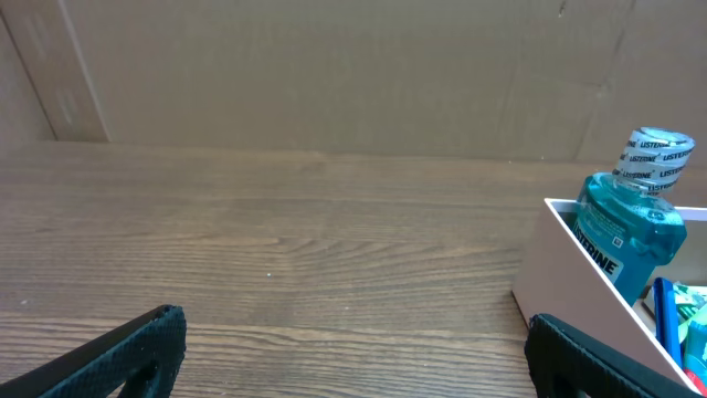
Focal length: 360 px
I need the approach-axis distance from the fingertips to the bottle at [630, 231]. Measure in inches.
Around 4.8in to go.

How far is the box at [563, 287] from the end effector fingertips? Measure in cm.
Approximately 21.7cm.

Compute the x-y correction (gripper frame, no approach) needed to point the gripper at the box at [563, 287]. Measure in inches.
Move 5.8in right and 3.7in down.

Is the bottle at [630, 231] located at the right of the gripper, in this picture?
Yep.

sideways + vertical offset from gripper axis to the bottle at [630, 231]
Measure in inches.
It's 6.9in right and 1.7in down.

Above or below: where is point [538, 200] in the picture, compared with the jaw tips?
Point [538, 200] appears above the jaw tips in the picture.

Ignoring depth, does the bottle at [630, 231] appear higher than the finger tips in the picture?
Yep.

